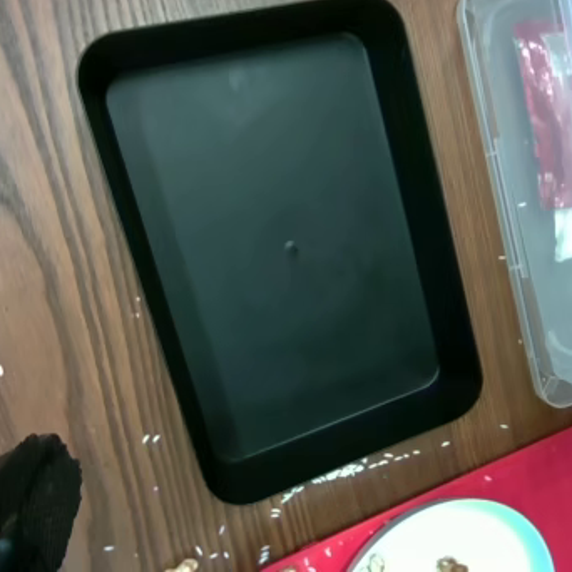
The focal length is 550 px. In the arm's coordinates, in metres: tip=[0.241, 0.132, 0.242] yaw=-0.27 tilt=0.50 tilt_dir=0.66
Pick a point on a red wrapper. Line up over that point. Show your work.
Red wrapper: at (539, 35)
Spot straight below the gripper: (207, 301)
Error right in the picture: about 0.228 m
Error up in the picture: about 0.184 m
Picture right, in the arm's axes = (cos(yaw), sin(yaw)) = (cos(-0.27), sin(-0.27)) = (0.964, -0.267)
Picture up, in the arm's axes = (-sin(yaw), cos(yaw)) = (0.267, 0.964)
Move = error right * picture right + error up * picture up = 0.228 * (0.964, -0.267) + 0.184 * (0.267, 0.964) = (0.269, 0.116) m
Goal = tip + move = (0.241, 0.132) + (0.269, 0.116) = (0.510, 0.248) m
Length of the move = sqrt(0.269^2 + 0.116^2) = 0.293 m
Lined up already (within 0.02 m)? 0.293 >= 0.02, so no
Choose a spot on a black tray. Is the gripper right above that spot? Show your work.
Black tray: at (256, 114)
Spot straight below the gripper: (207, 301)
Error right in the picture: about 0.031 m
Error up in the picture: about 0.117 m
Picture right, in the arm's axes = (cos(yaw), sin(yaw)) = (cos(-0.27), sin(-0.27)) = (0.964, -0.267)
Picture up, in the arm's axes = (-sin(yaw), cos(yaw)) = (0.267, 0.964)
Move = error right * picture right + error up * picture up = 0.031 * (0.964, -0.267) + 0.117 * (0.267, 0.964) = (0.061, 0.105) m
Goal = tip + move = (0.241, 0.132) + (0.061, 0.105) = (0.302, 0.237) m
Length of the move = sqrt(0.061^2 + 0.105^2) = 0.121 m
Lined up (within 0.02 m)? 0.121 >= 0.02, so no
